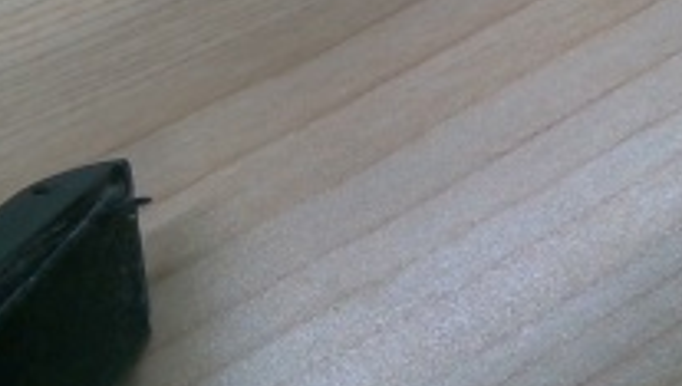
How far is the surface at (308, 216) from me, looking through this camera? (in m) 0.103
depth of the surface at (611, 8)
(in m) 0.112
Distance between the surface at (380, 120) and the surface at (278, 341) please
(in m) 0.035
Could you estimate how far the surface at (143, 232) is from the camera? (in m) 0.105
What's the camera depth reading for the surface at (278, 341)? (in m) 0.097
